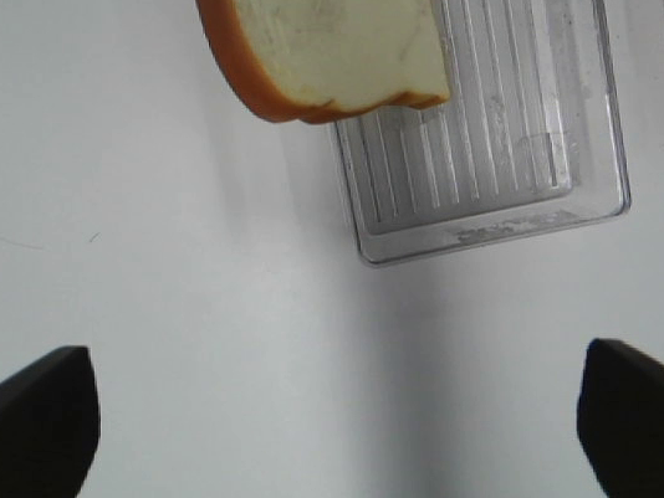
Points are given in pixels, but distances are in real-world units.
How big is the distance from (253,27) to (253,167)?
11.9 centimetres

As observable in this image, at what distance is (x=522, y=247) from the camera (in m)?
0.345

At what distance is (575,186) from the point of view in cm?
34.1

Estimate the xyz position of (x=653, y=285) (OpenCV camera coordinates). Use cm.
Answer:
(18.2, 2.0, 35.0)

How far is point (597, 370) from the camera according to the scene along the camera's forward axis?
4.54 inches

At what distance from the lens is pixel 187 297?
0.342m

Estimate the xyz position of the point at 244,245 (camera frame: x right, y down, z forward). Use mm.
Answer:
(-48, -2, 339)

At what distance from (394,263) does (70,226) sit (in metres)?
0.178

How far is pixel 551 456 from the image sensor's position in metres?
0.361

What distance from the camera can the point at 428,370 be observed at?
35.2 cm

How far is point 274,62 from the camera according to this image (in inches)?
8.95

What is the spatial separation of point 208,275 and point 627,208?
0.776ft

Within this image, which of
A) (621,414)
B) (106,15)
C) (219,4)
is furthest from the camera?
(106,15)

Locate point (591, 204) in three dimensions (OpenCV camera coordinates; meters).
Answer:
(0.145, -0.025, 0.342)

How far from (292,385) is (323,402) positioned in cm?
2.0

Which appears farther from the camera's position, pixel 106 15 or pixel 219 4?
pixel 106 15

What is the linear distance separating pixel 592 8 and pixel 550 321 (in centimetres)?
17.3

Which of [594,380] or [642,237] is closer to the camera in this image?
[594,380]

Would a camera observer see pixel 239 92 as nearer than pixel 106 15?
Yes

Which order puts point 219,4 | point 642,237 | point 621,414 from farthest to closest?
point 642,237, point 219,4, point 621,414

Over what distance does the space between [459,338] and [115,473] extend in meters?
0.208

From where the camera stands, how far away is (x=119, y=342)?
34.4cm

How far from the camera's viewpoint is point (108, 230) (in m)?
0.335
